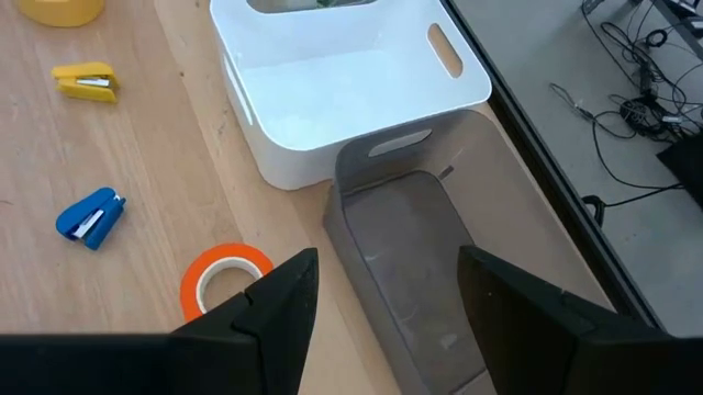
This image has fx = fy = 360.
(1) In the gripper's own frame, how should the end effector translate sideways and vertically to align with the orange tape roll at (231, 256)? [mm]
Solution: left 92 mm, down 63 mm
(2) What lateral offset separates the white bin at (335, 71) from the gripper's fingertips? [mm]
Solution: left 28 mm
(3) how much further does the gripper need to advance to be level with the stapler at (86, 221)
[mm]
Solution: 111 mm
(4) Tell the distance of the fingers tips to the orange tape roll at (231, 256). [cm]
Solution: 15.8 cm
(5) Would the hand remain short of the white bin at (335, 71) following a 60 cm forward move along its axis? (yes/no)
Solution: no
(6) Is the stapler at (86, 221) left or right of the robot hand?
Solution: left
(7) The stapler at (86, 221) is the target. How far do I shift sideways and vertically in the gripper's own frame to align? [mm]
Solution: left 183 mm, down 37 mm
